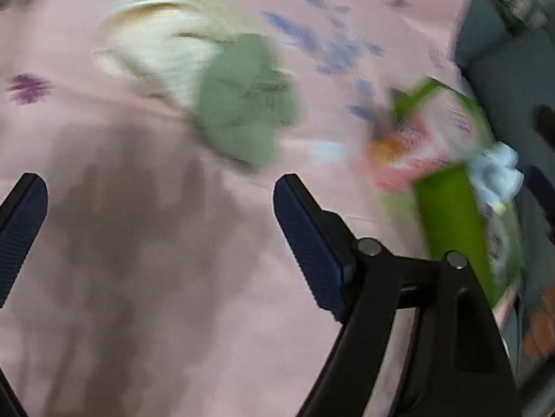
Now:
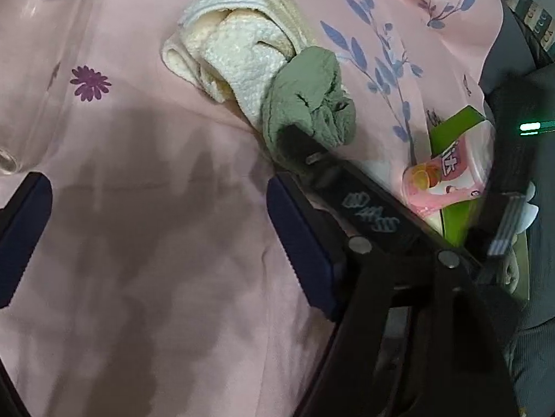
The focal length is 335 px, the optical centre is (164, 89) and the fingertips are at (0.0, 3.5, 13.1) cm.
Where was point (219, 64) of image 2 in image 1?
[144, 58]
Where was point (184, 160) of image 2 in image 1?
[119, 152]
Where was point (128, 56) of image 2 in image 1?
[63, 60]
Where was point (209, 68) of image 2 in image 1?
[136, 62]
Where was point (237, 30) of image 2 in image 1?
[160, 24]
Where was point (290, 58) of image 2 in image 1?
[224, 47]
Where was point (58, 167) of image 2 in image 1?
[5, 166]
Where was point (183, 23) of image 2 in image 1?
[103, 22]
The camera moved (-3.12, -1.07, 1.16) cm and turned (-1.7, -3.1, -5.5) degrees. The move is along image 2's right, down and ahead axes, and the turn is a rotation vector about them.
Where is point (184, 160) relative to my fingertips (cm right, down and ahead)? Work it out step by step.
Match in image 1: (119, 152)
Lens distortion: small
With the camera's turn undone = (119, 152) rotated by (1.7, 3.1, 5.5) degrees = (132, 138)
Disparity in x = 132 - 184 = -52 px
Pixels from centre = 132 - 164 = -32 px
Depth = (focal length * move right - pixels from centre * move ahead) / disparity = (335 * (-3.12) - (-32) * 1.16) / (-52) = (-1045.2 - (-37.12)) / (-52) = -1008.08 / (-52) = 19.4 cm
Right of the camera = (x - centre x) * depth / focal length = (184 - 164) * 19.4 / 335 = 1.2 cm
Down from the camera = (y - centre y) * depth / focal length = (160 - 89) * 19.4 / 335 = 4.1 cm
Offset = (right, down, depth) - fingertips = (1.2, 4.1, 19.4) - (0.0, 3.5, 13.1) = (1.2, 0.6, 6.3) cm
Would the fingertips close on that exact spot? no
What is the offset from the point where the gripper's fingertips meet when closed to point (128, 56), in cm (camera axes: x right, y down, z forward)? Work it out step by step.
Match in image 1: (63, 60)
Lens distortion: too large to triangulate
Depth ~ 21.9 cm
Right of the camera = (x - centre x) * depth / focal length = (128 - 164) * 21.9 / 335 = -2.4 cm
Down from the camera = (y - centre y) * depth / focal length = (56 - 89) * 21.9 / 335 = -2.2 cm
Offset = (right, down, depth) - fingertips = (-2.4, -2.2, 21.9) - (0.0, 3.5, 13.1) = (-2.4, -5.7, 8.8) cm
Would the fingertips close on that exact spot? no
